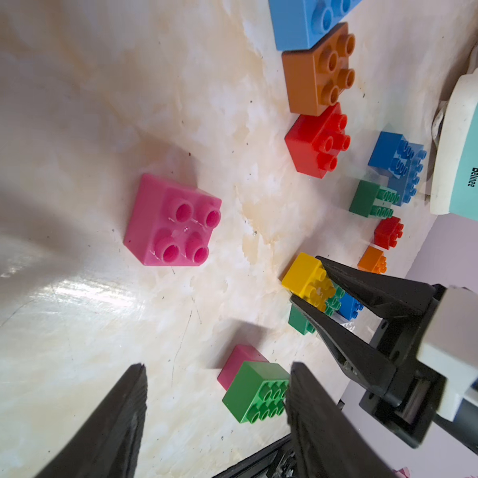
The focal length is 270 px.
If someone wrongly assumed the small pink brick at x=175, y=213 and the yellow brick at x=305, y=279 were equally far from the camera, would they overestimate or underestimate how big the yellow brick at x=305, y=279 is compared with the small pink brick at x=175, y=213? underestimate
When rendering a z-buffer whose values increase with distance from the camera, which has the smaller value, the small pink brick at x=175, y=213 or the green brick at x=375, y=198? the small pink brick
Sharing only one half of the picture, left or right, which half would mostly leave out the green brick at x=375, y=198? left
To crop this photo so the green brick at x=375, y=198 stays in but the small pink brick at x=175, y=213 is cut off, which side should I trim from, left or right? left
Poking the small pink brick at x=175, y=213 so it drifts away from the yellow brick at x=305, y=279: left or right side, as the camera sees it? right
